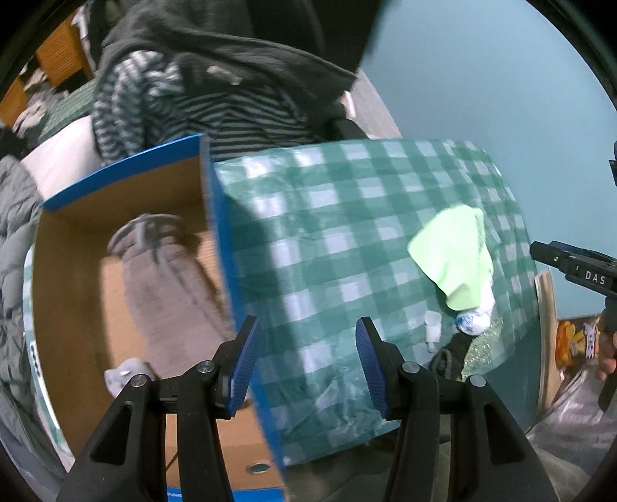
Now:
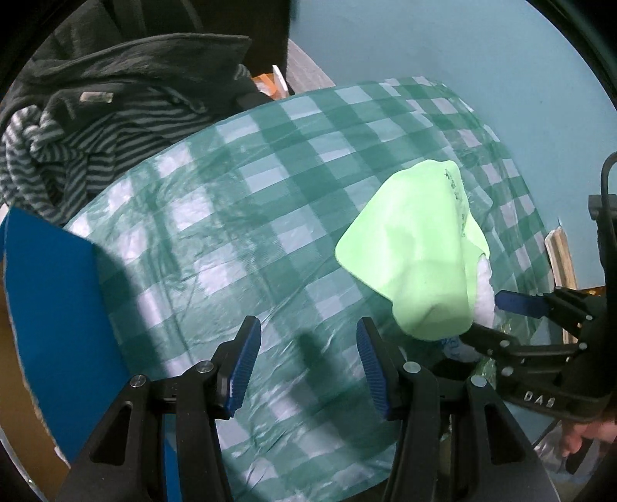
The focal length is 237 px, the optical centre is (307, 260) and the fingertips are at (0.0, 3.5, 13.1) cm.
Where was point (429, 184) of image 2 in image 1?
[464, 221]
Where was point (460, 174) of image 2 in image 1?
[483, 218]
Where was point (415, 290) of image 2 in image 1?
[449, 281]
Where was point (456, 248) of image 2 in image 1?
[474, 263]
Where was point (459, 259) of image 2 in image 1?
[475, 270]
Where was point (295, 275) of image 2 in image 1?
[385, 254]
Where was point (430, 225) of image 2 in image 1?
[461, 246]
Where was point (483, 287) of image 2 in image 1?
[487, 289]
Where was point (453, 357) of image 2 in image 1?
[467, 330]
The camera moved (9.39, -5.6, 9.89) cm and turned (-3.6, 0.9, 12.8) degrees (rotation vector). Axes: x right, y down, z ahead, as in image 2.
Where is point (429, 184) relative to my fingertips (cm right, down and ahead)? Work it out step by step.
Match in image 1: (464, 221)
Lens distortion: too large to triangulate
Depth ≈ 17.2 cm
Right of the camera ≈ 10.2 cm
Down from the camera ≈ -6.3 cm
Offset = (right, down, depth) - fingertips = (10.2, -6.3, 17.2) - (0.0, 3.5, 13.1) = (10.2, -9.8, 4.1) cm
Would the fingertips close on that exact spot? no
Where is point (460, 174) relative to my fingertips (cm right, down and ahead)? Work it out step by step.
Match in image 1: (483, 218)
Lens distortion: too large to triangulate
Depth ≈ 19.9 cm
Right of the camera ≈ 16.1 cm
Down from the camera ≈ -9.0 cm
Offset = (right, down, depth) - fingertips = (16.1, -9.0, 19.9) - (0.0, 3.5, 13.1) = (16.1, -12.5, 6.8) cm
Would the fingertips close on that exact spot? no
